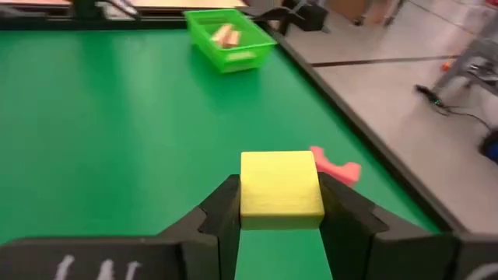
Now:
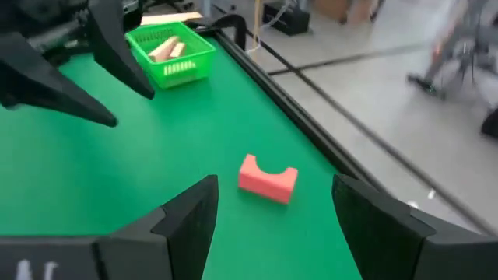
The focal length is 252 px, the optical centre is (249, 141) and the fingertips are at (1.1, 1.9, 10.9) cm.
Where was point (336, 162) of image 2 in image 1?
[384, 161]
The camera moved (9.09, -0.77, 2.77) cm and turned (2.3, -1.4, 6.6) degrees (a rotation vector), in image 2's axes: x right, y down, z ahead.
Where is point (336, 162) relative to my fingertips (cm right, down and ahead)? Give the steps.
In image 1: (384, 161)
Lens distortion: small
Corrected for the turn = (384, 161) rotated by (-2.3, 1.4, -6.6) degrees = (394, 155)
Parallax in x = 394 - 336 = 58 px
Pixels from centre = 394 - 249 = 145 px
Depth = (focal length · move right - pixels from centre · move ahead) / parallax = (252 · 9.09 - 145 · 2.77) / 58 = (2290.68 - 401.65) / 58 = 1889.03 / 58 = 32.6 cm
Right of the camera = (x - centre x) · depth / focal length = (336 - 249) · 32.6 / 252 = 11.3 cm
Down from the camera = (y - centre y) · depth / focal length = (162 - 141) · 32.6 / 252 = 2.7 cm
Offset = (right, down, depth) - fingertips = (11.3, 2.7, 32.6) - (1.1, 1.9, 10.9) = (10.2, 0.8, 21.7) cm
Between the fingers? no
